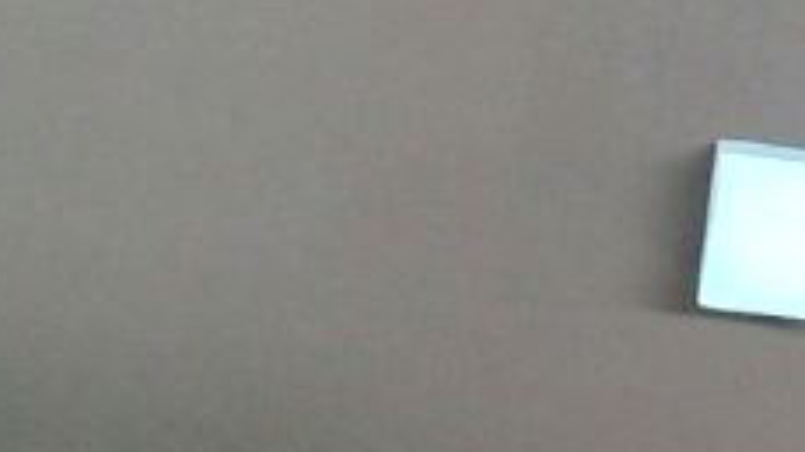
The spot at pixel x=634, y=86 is 0.0 cm above the table.
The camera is 59.0 cm above the table.
